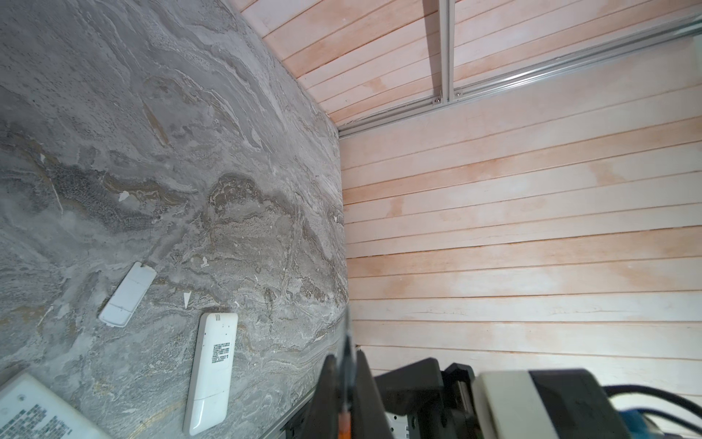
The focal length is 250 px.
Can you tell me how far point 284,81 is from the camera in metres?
0.588

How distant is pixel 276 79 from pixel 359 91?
0.955 feet

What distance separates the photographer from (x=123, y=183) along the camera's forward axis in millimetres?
267

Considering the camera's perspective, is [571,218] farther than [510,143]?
No

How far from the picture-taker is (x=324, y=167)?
0.735m

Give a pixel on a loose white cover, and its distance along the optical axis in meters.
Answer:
(127, 295), 0.256 meters

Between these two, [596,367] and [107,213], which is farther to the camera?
[596,367]

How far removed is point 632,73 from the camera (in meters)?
0.630

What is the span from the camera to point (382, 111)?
2.799 feet

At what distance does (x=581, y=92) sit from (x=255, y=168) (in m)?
0.873

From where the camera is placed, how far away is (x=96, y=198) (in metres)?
0.244

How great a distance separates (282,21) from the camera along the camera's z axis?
1.737 feet

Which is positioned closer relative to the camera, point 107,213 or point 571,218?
point 107,213

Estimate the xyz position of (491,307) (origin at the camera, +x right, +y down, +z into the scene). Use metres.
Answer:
(0.431, 0.219, 0.711)

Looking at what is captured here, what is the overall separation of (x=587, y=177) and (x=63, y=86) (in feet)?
3.296

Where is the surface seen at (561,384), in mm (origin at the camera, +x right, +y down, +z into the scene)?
(92, 62, 103)

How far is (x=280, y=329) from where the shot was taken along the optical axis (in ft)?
1.557

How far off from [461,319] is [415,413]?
631 mm
